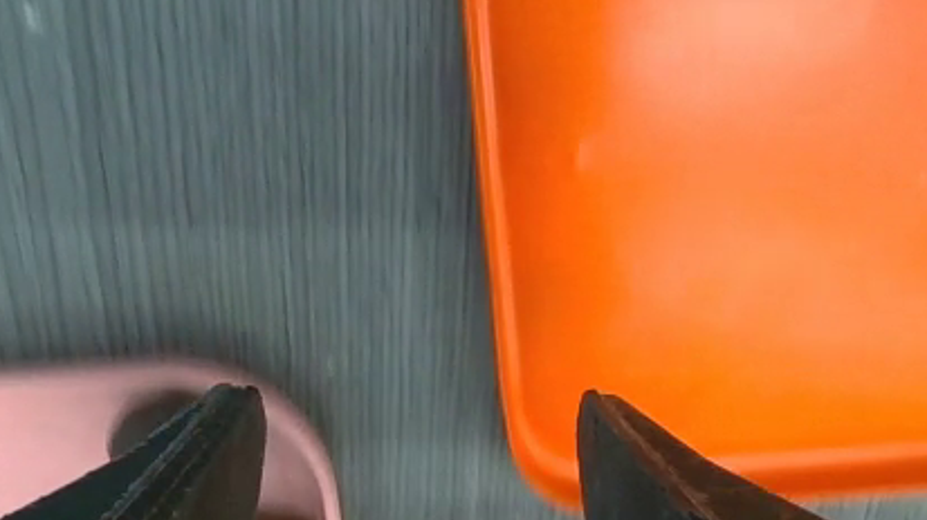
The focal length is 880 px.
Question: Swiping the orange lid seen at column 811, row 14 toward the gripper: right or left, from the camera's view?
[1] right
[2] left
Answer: [2] left

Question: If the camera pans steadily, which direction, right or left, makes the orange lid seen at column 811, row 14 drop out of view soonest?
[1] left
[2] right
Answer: [1] left

